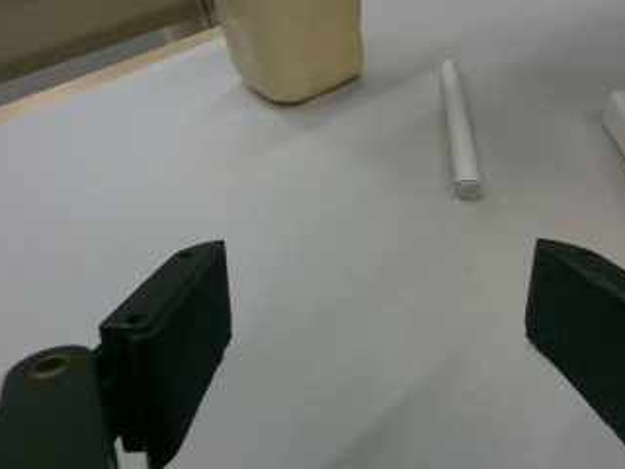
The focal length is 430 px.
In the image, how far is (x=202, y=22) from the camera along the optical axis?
5.491ft

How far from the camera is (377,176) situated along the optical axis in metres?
0.242

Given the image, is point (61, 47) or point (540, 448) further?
point (61, 47)

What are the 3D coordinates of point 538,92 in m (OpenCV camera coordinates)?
(0.156, -0.098, 0.281)

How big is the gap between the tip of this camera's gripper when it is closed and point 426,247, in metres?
0.095

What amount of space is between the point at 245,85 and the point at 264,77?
59 mm

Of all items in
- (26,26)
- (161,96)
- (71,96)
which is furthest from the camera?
(26,26)

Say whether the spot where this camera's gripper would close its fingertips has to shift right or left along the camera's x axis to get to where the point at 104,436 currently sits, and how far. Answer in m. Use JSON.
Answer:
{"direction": "left", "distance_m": 0.042}

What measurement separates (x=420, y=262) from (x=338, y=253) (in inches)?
1.56

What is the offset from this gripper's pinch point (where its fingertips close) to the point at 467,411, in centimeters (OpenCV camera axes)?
(3.7, 5.5, 3.2)

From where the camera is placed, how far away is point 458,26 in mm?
376

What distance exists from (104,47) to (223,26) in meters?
1.396

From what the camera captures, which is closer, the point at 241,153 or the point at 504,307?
the point at 504,307

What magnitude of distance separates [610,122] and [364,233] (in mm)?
160

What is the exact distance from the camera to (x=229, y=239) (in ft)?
0.739

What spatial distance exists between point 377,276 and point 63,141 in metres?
0.268

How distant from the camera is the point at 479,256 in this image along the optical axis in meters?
0.191

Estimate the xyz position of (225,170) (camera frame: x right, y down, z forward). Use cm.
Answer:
(-5.3, -4.0, 26.9)

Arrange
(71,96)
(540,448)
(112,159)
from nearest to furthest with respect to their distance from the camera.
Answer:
(540,448)
(112,159)
(71,96)

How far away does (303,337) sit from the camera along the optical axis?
0.581ft

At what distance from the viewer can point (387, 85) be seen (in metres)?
0.317

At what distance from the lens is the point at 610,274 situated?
77mm

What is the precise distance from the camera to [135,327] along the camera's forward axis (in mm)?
67

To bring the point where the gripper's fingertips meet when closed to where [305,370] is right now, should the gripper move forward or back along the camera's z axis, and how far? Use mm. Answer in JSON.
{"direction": "forward", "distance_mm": 54}

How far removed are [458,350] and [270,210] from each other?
0.125 metres

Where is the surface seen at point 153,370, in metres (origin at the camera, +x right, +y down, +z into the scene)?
(-0.025, 0.021, 0.068)
